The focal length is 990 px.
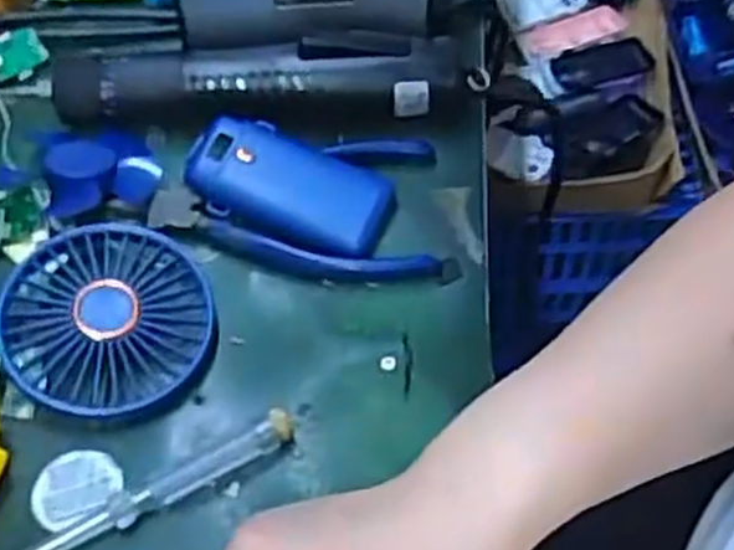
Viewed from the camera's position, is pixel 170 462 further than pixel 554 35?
No

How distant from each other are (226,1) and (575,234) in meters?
0.517

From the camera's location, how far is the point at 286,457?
0.404 m

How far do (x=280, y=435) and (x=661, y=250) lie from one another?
18.7cm

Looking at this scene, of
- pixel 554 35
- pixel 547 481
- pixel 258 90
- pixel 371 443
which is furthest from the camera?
pixel 554 35

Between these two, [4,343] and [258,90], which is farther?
[258,90]

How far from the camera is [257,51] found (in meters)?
0.477

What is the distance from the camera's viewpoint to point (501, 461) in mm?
371

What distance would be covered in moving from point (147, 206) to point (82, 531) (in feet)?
0.491

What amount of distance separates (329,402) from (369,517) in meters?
0.083

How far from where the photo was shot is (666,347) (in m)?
0.405

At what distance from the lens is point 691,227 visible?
44.4 centimetres

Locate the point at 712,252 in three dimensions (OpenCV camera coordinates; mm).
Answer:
(150, -10, 427)

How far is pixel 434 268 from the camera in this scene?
0.449 metres

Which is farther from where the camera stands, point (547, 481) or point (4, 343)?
point (4, 343)

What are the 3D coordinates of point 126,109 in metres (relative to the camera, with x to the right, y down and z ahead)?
(-0.116, -0.080, 0.478)

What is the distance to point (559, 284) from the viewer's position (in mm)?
962

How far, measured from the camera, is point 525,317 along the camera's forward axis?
1000 mm

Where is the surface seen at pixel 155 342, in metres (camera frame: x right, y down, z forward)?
(-0.088, 0.028, 0.421)

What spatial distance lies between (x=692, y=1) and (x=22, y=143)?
0.645m

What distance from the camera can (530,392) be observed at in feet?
1.302

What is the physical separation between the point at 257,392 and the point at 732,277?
20.5cm

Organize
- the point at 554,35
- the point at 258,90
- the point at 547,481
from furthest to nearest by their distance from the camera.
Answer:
the point at 554,35, the point at 258,90, the point at 547,481
